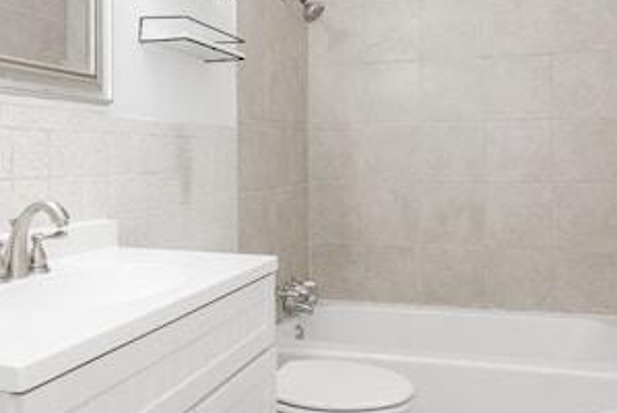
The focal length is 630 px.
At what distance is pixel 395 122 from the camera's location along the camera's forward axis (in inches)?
118

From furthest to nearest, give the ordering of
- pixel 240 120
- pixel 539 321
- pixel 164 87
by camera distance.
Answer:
pixel 539 321 > pixel 240 120 > pixel 164 87

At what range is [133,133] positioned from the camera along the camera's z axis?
1.73 meters

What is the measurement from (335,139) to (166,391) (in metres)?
2.19

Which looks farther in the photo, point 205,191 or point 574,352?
point 574,352

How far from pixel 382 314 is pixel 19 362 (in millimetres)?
2326

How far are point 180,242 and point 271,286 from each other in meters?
0.63

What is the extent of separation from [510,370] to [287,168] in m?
1.28

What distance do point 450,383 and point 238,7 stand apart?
158 centimetres

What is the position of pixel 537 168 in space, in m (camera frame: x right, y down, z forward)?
(1.04, -0.18, 2.81)

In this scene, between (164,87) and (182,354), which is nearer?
(182,354)

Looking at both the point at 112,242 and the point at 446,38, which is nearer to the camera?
the point at 112,242

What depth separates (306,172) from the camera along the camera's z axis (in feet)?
10.2

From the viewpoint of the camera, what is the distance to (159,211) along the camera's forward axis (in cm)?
186

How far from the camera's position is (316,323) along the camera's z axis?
9.63ft

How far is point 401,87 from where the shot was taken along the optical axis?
297 cm

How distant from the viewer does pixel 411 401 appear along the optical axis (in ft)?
6.02

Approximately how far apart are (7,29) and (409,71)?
1.99m

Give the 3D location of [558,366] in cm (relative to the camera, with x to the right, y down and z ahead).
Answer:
(86, 55, 218)

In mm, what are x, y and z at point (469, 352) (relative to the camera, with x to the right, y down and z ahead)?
(728, 647, 2848)

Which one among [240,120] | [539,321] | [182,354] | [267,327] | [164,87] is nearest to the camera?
[182,354]

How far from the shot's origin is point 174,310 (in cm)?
102

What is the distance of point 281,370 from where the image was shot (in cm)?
206
